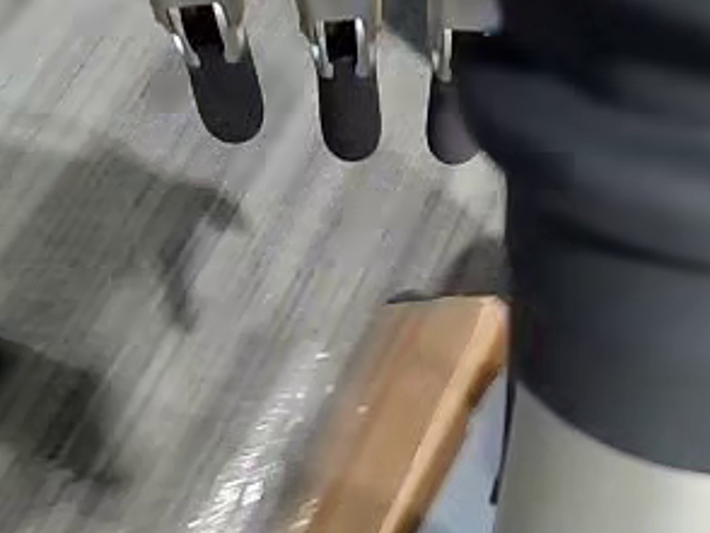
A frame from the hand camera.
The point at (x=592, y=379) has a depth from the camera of 0.067 m.
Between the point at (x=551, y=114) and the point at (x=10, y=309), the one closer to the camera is the point at (x=551, y=114).
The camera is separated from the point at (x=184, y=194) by 0.620 m.
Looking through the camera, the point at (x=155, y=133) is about 0.621 m away.
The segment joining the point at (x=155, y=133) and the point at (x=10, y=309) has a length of 0.174 m.
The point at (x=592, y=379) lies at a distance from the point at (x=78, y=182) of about 0.586 m.
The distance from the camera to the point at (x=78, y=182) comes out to 0.600 m.
